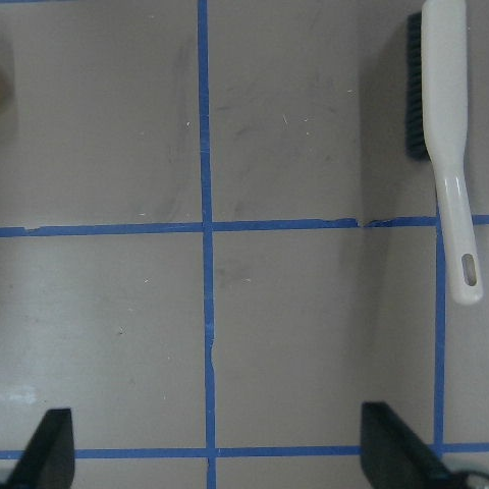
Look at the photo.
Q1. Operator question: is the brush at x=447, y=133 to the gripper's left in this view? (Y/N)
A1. N

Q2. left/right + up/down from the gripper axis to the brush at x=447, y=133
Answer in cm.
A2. In the gripper's frame, pointing the fingers straight at the brush at x=447, y=133 calls for a shift of 22.6cm right and 13.0cm up.

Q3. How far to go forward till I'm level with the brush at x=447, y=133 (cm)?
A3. In the pointing direction, the distance still to close between the jaws and the brush at x=447, y=133 is 27.9cm.

